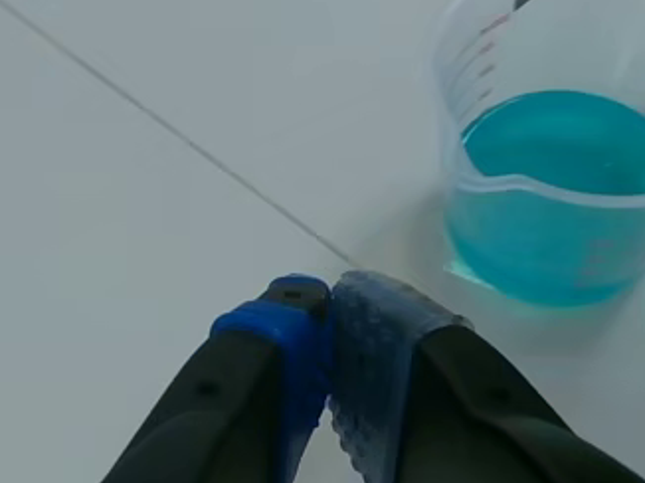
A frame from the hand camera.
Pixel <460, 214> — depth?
27.8 centimetres
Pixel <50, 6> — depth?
38.7 centimetres
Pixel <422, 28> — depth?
35.3 centimetres
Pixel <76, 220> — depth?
32.5 centimetres
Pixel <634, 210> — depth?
22.8 centimetres
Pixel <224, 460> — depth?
8.1 centimetres
